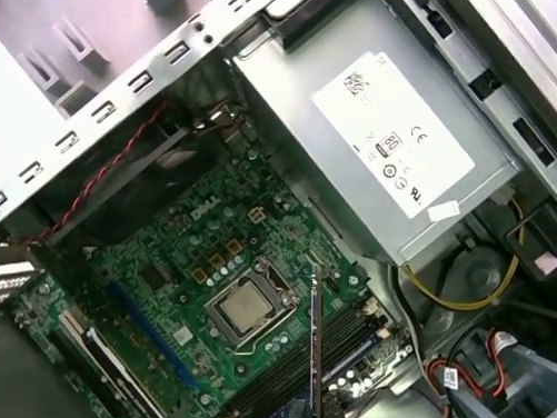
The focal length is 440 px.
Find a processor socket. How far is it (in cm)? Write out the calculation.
Location: (259, 300)
Opposite edges: (221, 332), (283, 279)
Size in pixels = sqrt((283 - 221)^2 + (332 - 279)^2) = 82 px
Physical size ≈ 6.5 cm
Distance from the camera = focal length * physical size / size in pixels = 440 * 6.5 / 82 = 34.9 cm
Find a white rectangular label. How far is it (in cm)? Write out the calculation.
Location: (385, 120)
Opposite edges: (344, 71), (443, 192)
Size in pixels = sqrt((443 - 344)^2 + (192 - 71)^2) = 156 px
Physical size ≈ 7.8 cm
Distance from the camera = focal length * physical size / size in pixels = 440 * 7.8 / 156 = 22.0 cm
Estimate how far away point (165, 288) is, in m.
0.361
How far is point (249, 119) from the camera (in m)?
0.349
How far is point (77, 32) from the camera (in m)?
0.345
